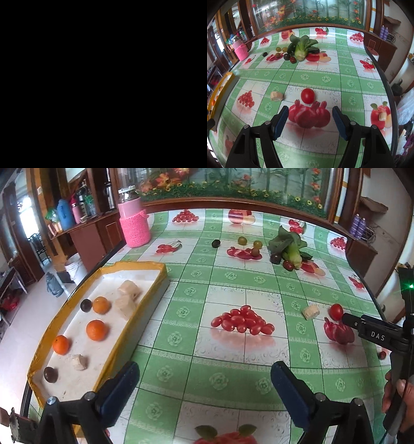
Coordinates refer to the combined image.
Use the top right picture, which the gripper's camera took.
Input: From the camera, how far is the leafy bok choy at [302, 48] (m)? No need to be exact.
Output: 0.25 metres
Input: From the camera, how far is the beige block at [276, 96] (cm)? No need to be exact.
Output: 15 centimetres
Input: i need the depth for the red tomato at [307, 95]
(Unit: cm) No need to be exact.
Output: 15 centimetres
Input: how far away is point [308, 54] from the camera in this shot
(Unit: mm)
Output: 283 millimetres
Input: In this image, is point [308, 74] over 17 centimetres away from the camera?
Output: Yes
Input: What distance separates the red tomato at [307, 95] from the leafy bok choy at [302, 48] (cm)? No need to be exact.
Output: 18 centimetres
